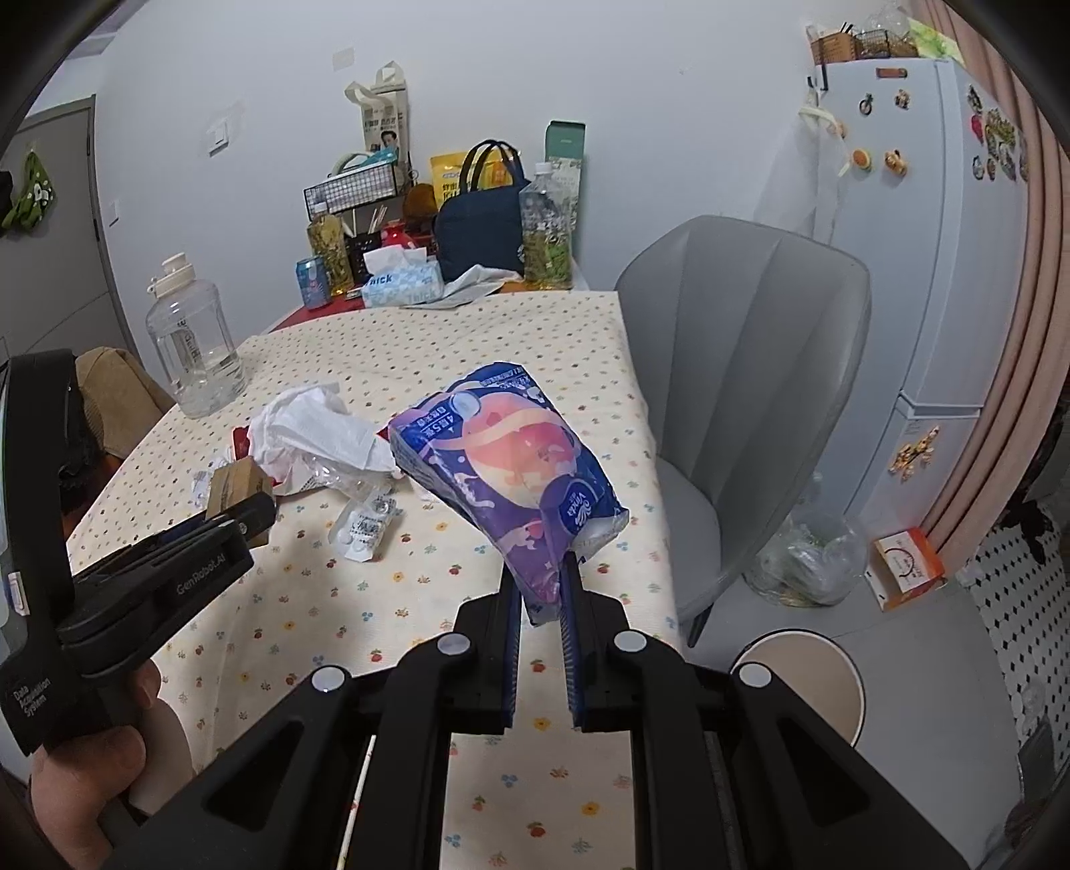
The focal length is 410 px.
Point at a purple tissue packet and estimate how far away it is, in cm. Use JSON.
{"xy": [509, 462], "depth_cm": 11.8}
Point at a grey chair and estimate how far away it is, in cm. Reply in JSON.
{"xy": [743, 375], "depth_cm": 57.4}
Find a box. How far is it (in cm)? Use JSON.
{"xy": [235, 479], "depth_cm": 18.1}
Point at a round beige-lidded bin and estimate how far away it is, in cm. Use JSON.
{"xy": [796, 676], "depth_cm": 51.2}
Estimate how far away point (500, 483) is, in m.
0.116
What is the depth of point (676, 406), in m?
0.716
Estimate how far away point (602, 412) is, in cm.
36.9
